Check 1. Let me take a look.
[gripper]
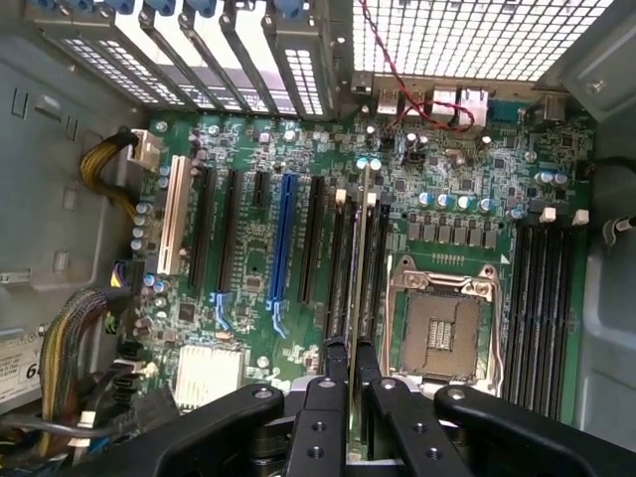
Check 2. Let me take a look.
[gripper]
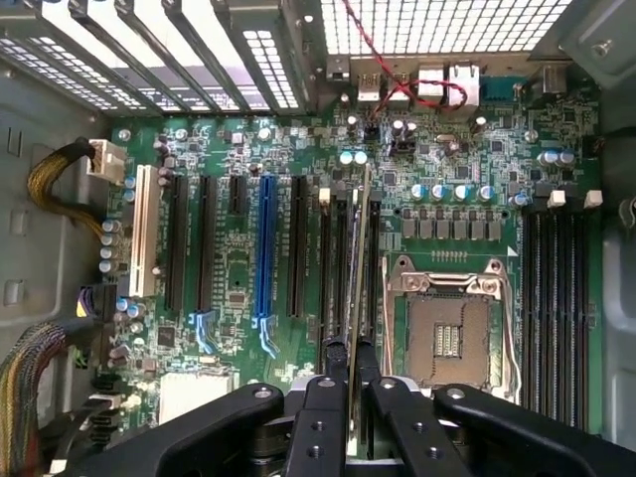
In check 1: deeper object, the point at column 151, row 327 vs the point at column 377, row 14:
the point at column 151, row 327
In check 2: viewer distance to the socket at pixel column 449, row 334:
9.5 inches
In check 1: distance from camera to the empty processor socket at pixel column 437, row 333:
10.5 inches
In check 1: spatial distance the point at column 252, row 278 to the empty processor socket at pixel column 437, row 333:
5.3 inches
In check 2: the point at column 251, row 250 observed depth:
10.2 inches
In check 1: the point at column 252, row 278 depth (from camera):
11.2 inches
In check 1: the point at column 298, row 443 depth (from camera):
3.1 inches
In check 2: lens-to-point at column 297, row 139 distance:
10.2 inches
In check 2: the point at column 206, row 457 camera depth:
3.3 inches
